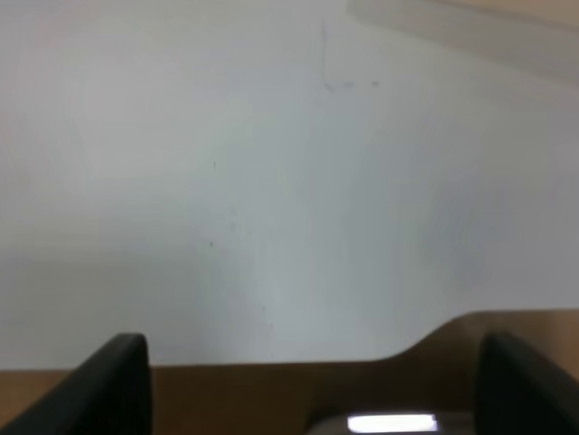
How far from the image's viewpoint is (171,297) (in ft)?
1.033

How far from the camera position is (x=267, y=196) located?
31.9cm

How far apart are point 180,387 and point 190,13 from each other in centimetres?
19.4

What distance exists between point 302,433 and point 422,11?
22.9 centimetres

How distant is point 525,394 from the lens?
0.100 meters

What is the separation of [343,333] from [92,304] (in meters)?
0.130

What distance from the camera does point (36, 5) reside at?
32.0cm

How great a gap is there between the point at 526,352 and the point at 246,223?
219 mm

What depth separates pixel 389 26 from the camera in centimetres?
32.4

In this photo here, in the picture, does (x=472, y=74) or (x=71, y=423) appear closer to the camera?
(x=71, y=423)

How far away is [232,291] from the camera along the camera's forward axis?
0.316 metres

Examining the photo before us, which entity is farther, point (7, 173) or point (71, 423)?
point (7, 173)

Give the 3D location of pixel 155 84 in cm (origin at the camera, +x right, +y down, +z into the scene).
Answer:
(-7.0, -6.9, 32.0)

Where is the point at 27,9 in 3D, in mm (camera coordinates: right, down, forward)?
(-135, -107, 320)

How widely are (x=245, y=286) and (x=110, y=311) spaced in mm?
70

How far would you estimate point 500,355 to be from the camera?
0.359ft

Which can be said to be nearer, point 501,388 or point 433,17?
point 501,388

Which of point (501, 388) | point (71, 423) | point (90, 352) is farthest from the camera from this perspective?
point (90, 352)

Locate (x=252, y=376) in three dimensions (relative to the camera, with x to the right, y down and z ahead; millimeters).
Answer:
(-19, 83, 316)

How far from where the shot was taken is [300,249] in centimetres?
31.8

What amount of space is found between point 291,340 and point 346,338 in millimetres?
29

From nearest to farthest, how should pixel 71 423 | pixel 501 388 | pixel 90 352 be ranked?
pixel 71 423
pixel 501 388
pixel 90 352

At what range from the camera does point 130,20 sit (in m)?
0.321
